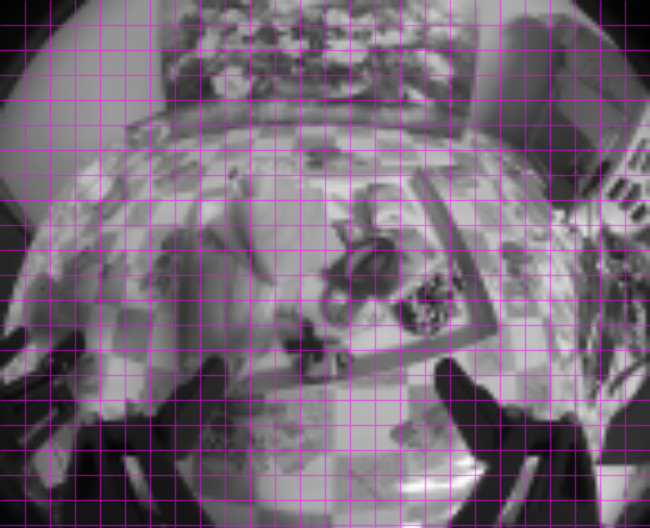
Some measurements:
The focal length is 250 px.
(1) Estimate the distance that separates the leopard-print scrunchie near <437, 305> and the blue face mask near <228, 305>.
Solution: ~6.9 in
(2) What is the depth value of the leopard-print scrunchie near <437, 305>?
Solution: ~8.1 in
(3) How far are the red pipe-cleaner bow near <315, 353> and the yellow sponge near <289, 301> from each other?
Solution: ~2.0 in
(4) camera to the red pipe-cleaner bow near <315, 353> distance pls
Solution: ~7.7 in
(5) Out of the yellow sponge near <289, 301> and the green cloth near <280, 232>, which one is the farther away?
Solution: the yellow sponge
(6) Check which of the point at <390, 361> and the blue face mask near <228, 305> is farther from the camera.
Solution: the point at <390, 361>
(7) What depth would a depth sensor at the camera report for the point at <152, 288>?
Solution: ~9.5 in
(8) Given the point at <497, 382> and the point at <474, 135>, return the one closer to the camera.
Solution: the point at <497, 382>
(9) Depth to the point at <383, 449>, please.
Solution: ~7.1 in
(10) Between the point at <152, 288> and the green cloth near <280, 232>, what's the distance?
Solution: ~7.7 in
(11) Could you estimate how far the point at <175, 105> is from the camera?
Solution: ~12.8 in
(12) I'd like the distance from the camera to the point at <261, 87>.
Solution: ~12.8 in
